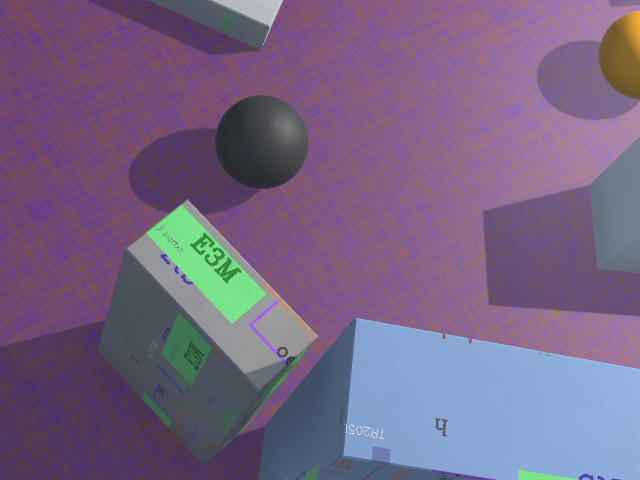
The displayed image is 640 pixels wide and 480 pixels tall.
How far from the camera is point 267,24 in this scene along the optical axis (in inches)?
31.19

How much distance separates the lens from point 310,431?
59.4 cm

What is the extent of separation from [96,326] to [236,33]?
216mm

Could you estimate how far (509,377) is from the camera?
1.814 ft

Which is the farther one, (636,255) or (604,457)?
(636,255)

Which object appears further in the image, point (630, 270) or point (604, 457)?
point (630, 270)

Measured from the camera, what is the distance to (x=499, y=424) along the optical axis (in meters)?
0.544

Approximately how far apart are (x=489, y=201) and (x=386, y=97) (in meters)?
0.096

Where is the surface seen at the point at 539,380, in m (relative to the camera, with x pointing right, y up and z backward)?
(0.097, -0.062, -0.556)

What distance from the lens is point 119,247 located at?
0.745 m

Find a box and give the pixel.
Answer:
[199,331]

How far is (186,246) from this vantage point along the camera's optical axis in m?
0.581

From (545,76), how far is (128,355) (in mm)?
363

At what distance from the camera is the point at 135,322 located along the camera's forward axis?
0.632 meters

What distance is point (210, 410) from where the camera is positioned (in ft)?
2.080

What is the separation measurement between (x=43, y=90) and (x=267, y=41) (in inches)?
5.88

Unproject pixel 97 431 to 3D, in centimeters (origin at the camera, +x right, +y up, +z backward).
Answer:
(-12.4, -10.7, -70.2)

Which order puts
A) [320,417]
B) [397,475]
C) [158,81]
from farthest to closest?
[158,81], [320,417], [397,475]
